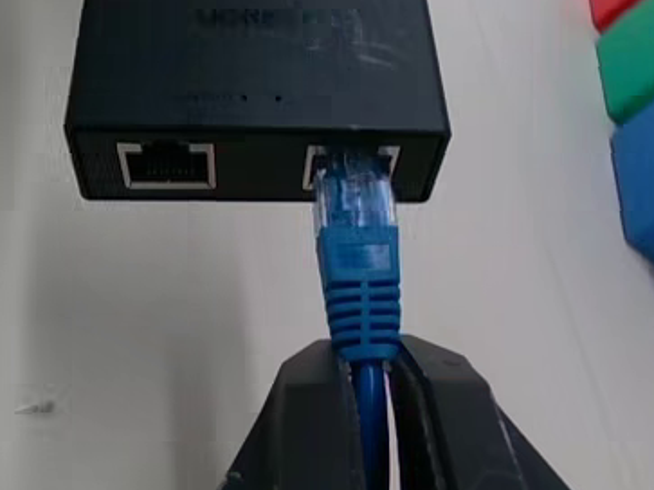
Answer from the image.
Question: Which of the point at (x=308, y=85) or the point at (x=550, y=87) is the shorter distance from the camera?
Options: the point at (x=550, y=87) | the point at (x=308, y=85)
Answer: the point at (x=308, y=85)

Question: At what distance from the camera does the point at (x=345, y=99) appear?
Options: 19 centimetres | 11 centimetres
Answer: 11 centimetres

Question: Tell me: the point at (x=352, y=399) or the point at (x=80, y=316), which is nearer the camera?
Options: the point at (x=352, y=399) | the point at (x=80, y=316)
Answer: the point at (x=352, y=399)

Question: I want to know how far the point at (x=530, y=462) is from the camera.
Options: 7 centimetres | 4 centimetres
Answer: 7 centimetres

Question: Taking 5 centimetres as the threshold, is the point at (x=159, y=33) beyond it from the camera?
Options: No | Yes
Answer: Yes

